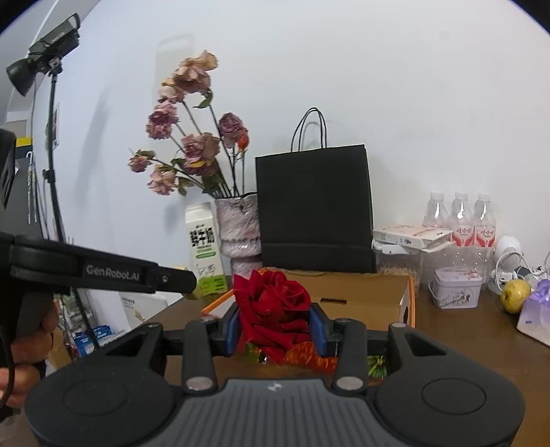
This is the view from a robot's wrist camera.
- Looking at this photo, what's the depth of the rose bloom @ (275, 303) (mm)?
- 127 millimetres
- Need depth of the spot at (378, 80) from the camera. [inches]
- 19.0 inches
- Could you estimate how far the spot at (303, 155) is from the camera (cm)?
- 51.3 centimetres
